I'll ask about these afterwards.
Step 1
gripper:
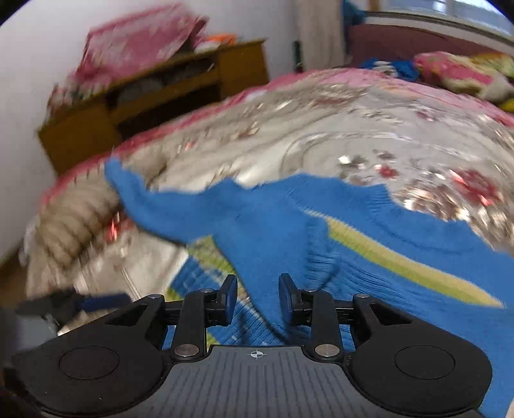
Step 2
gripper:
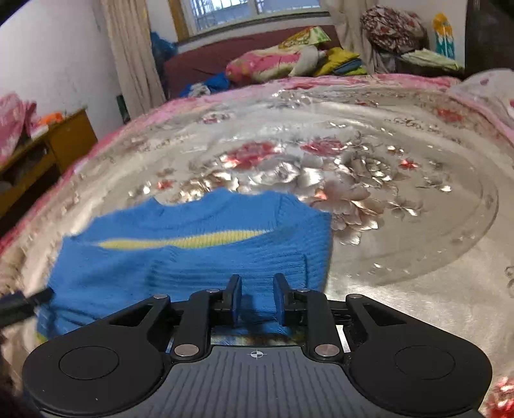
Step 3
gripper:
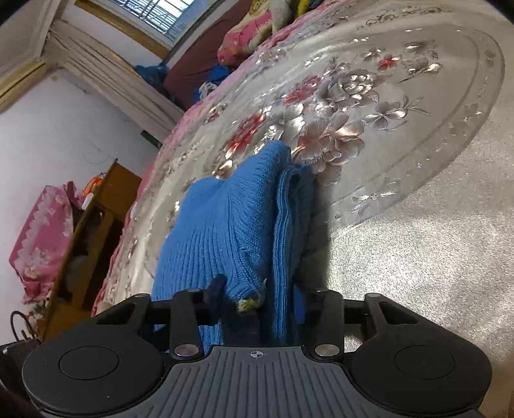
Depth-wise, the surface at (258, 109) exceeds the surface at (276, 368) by 0.38 meters.
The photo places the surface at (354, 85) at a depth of 0.25 meters.
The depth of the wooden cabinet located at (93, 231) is 1.22 meters.
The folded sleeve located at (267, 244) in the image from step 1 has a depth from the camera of 0.20 meters.
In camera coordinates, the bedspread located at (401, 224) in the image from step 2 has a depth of 0.22 meters.
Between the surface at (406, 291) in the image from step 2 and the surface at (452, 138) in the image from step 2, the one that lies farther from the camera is the surface at (452, 138) in the image from step 2.
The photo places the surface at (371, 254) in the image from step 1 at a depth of 0.20 meters.
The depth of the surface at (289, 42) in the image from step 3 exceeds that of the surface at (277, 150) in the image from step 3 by 0.35 meters.
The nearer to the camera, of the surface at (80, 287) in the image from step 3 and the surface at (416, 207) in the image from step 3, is the surface at (416, 207) in the image from step 3.
